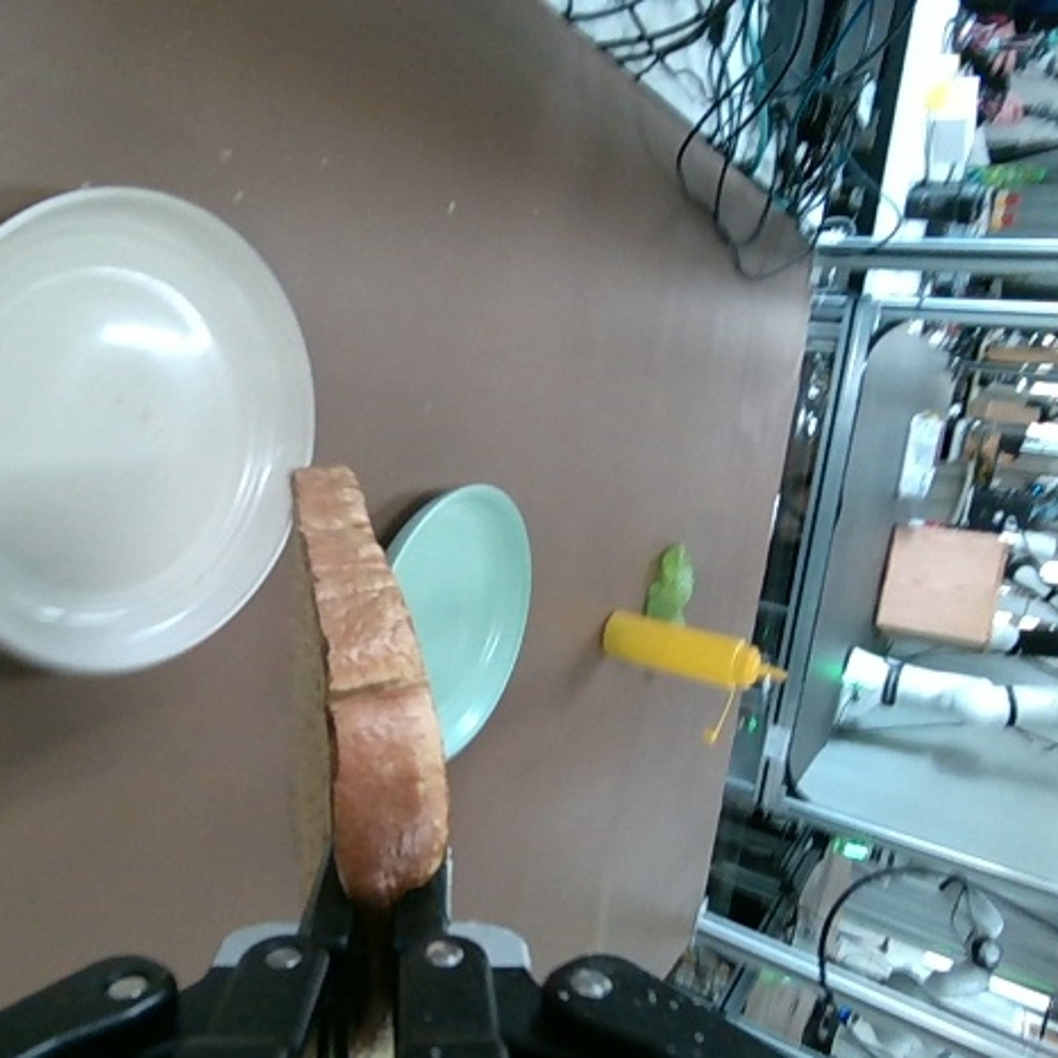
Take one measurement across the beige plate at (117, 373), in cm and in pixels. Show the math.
True span: about 19.7 cm
Opposite edges: (32, 664), (170, 196)
Span in pixels = sqrt((170 - 32)^2 + (664 - 196)^2) = 488 px
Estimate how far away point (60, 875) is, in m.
0.410
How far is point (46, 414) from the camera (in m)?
0.344
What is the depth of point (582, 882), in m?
1.036
